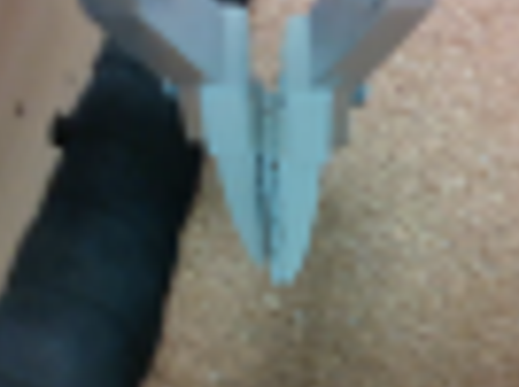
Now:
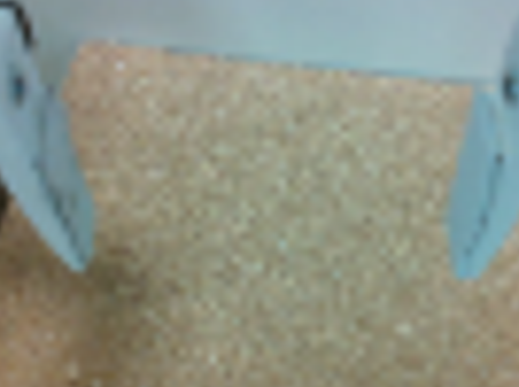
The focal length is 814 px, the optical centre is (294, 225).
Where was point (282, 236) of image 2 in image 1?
[482, 148]
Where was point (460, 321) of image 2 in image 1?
out of view
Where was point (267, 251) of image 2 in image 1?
[467, 166]
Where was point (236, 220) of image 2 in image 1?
[428, 137]
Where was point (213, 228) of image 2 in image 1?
[404, 148]
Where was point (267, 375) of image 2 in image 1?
[486, 298]
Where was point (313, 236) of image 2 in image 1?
[517, 146]
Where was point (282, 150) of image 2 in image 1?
[470, 58]
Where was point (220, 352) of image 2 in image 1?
[430, 276]
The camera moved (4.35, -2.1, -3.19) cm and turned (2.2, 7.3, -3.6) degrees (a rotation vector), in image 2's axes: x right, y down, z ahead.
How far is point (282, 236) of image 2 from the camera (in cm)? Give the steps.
Same point in image 1: (482, 148)
Lens distortion: small
Without the rotation = (482, 148) rotated by (-2.2, -7.3, 3.6) degrees = (378, 189)
Shift in x = 378 − 282 = 96 px
Pixels from centre = 378 − 294 = 84 px
Depth = (focal length × move right − pixels from centre × move ahead) / shift = (814 × 4.35 − 84 × (-3.19)) / 96 = (3540.9 − (-267.96)) / 96 = 3808.86 / 96 = 39.7 cm
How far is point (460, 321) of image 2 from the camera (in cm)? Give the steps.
Same point in image 1: out of view, so can't triangulate
Depth ≈ 37.2 cm
